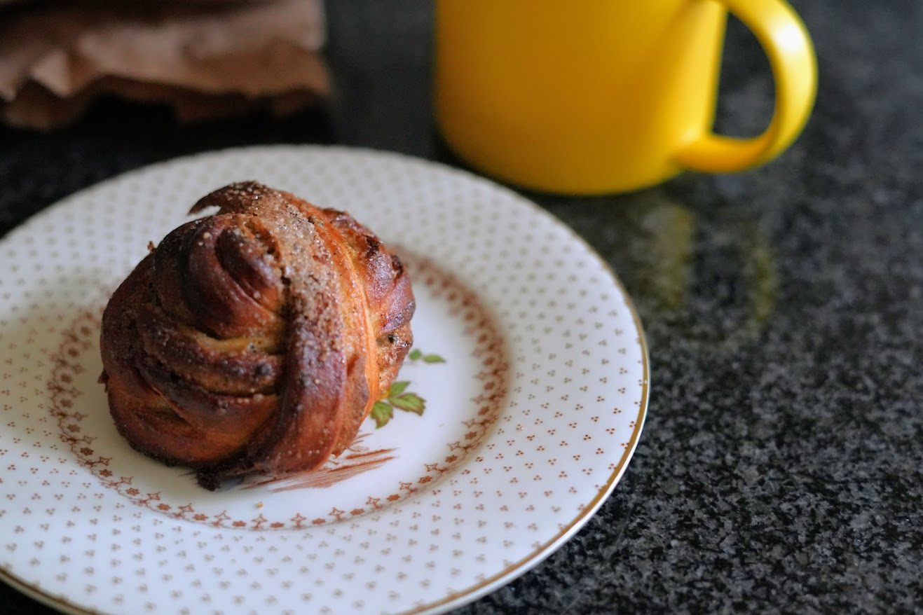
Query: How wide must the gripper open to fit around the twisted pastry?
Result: 8.0 centimetres.
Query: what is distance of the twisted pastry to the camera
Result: 35.3 centimetres.
